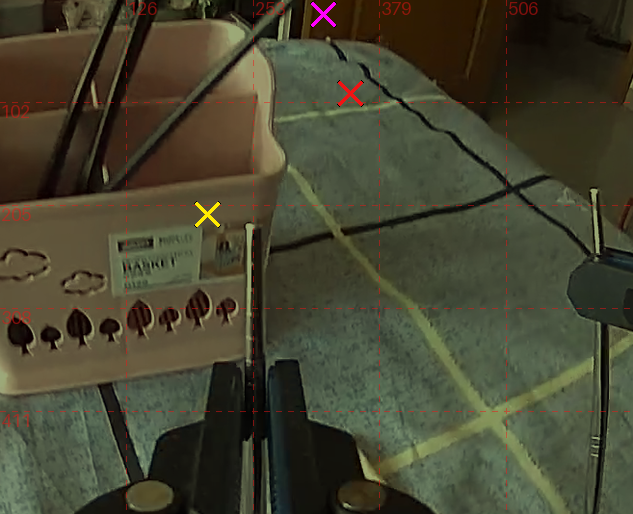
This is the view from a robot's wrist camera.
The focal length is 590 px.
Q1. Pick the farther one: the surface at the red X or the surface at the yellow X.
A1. The surface at the red X is more distant.

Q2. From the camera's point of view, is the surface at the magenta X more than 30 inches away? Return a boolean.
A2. true

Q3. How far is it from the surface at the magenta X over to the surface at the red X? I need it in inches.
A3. roughly 41.5 inches

